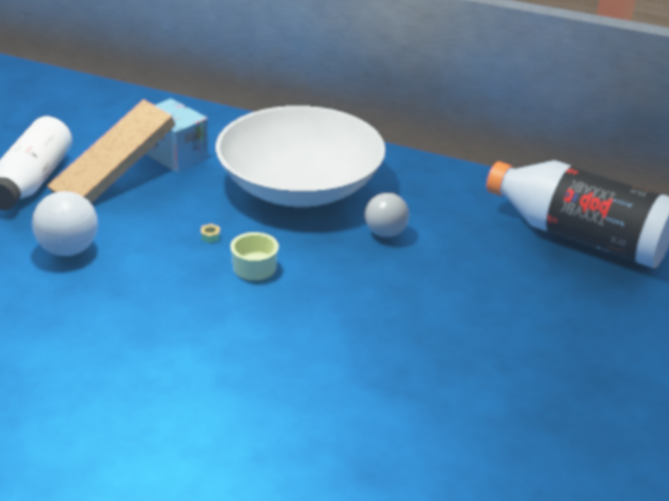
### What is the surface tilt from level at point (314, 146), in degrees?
roughly 37°

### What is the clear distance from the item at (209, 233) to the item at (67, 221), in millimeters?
roughly 93 mm

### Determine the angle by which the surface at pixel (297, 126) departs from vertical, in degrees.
roughly 35°

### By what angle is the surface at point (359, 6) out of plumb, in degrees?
roughly 0°

